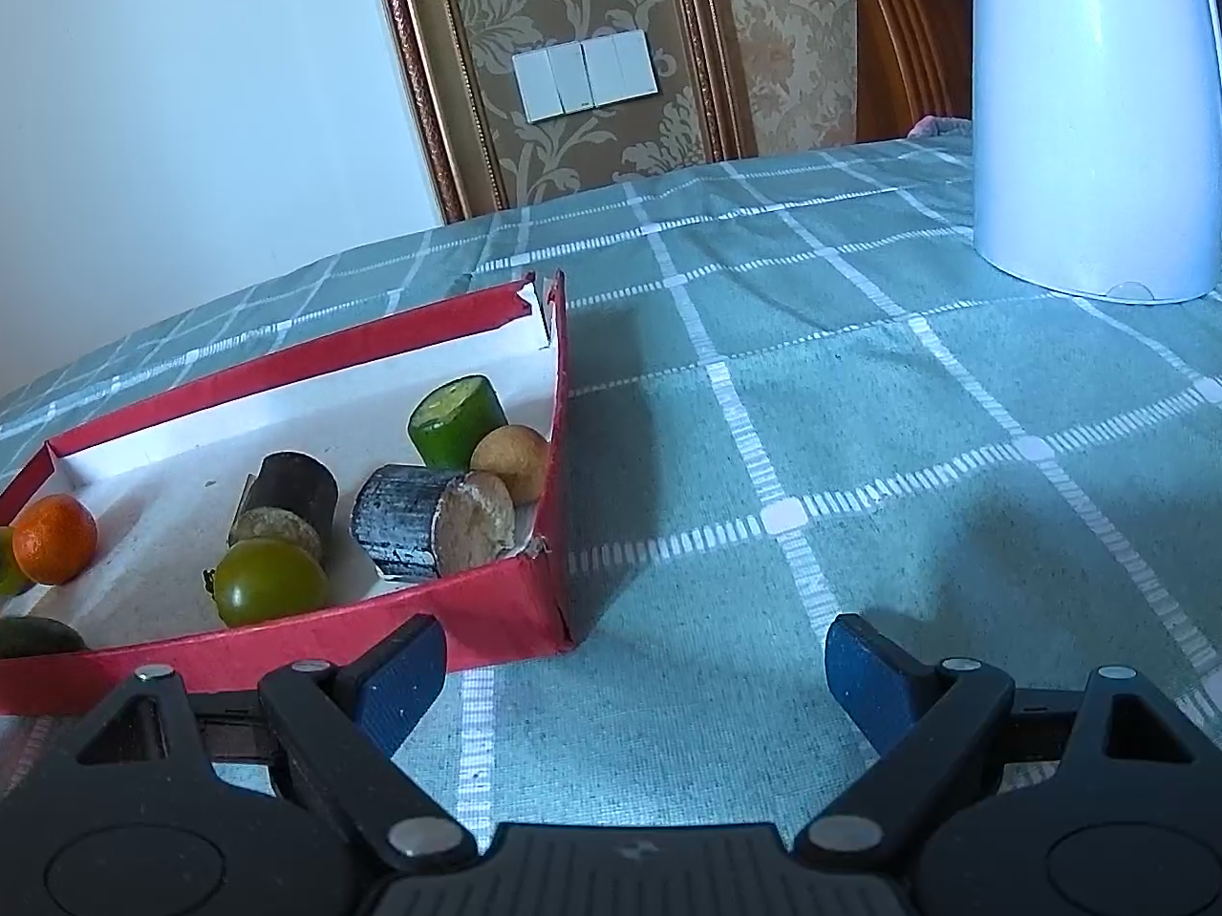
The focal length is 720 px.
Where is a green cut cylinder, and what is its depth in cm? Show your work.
Location: (449, 423)
Edges: (416, 448), (500, 401)
Size in pixels = sqrt((500 - 416)**2 + (448 - 401)**2) = 96 px
Actual size ~ 3.2 cm
Depth = focal length * actual size / size in pixels = 720 * 3.2 / 96 = 24.0 cm
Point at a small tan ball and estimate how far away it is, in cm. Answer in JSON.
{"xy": [511, 460], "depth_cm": 21.8}
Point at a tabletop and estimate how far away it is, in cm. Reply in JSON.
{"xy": [931, 411], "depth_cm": 23.6}
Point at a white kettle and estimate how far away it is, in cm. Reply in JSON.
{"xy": [1112, 76], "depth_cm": 23.1}
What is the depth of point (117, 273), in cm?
75.0
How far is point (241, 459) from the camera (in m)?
0.30
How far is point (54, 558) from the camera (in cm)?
23.3
